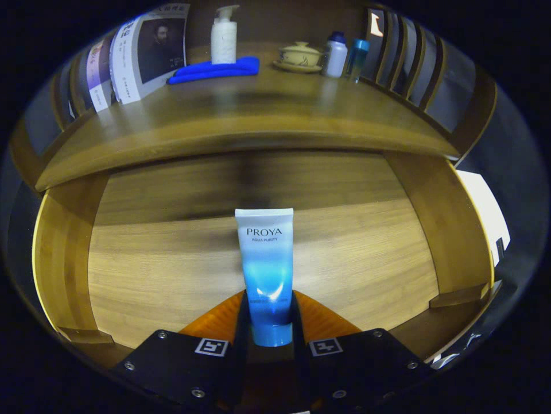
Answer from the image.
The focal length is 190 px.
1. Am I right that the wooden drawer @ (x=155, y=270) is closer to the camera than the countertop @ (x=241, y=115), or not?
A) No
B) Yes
A
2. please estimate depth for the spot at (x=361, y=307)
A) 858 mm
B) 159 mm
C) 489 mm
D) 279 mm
B
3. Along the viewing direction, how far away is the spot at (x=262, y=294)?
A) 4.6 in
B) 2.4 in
A
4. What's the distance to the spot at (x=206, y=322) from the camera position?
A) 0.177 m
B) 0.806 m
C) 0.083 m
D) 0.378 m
C
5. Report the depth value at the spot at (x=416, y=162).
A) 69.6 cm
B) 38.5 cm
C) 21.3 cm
C
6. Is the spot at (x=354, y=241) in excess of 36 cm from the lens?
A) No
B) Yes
A
